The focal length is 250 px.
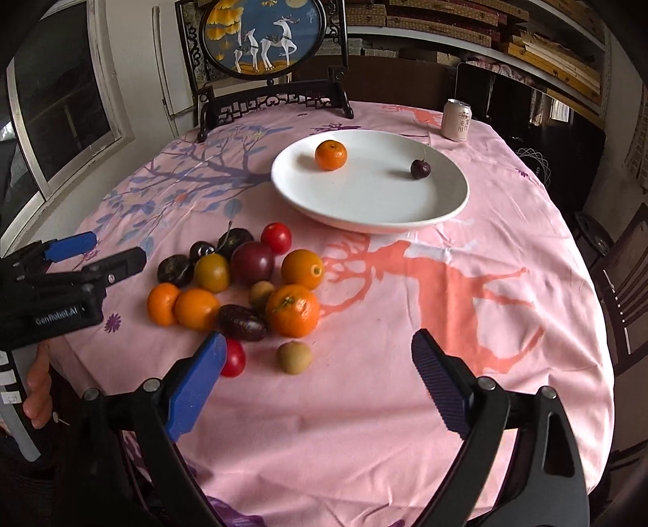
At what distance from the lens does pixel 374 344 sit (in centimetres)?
18.2

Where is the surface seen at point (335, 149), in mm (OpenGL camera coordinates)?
(21, 160, -321)

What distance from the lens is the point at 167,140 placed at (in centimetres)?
119.7

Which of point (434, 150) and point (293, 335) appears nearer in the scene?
point (293, 335)

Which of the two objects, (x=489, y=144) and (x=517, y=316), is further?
(x=489, y=144)

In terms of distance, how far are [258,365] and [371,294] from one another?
0.362ft

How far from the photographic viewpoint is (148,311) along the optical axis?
0.180 metres

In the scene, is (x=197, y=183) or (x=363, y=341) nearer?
(x=363, y=341)

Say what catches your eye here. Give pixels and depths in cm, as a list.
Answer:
- plate [365,203]: 28.6 cm

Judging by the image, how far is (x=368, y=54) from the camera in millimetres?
922

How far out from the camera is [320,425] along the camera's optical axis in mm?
140

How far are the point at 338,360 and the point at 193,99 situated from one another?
1789 millimetres

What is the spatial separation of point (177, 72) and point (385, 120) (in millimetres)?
1414

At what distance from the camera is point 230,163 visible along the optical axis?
39.8 cm

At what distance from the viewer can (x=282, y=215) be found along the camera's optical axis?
0.287m

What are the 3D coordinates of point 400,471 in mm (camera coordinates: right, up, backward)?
(50, -130, -110)

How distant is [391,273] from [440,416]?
13.4cm

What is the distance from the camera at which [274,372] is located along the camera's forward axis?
170 mm
